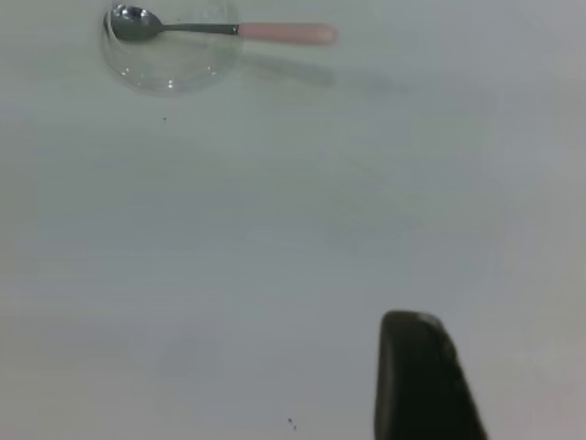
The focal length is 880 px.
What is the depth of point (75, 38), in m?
0.554
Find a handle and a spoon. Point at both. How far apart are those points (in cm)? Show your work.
Handle: pixel (314, 35), depth ≈ 55.1 cm
Spoon: pixel (131, 22), depth ≈ 55.4 cm
Offset in the image plane ≈ 11.4 cm
Depth offset = 55.4 − 55.1 = 0.3 cm
Straight-line distance = √(offset in the image plane² + depth offset²) = √(11.4² + 0.3²) = 11.4 cm
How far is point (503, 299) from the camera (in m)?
0.474
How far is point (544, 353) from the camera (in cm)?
46.0
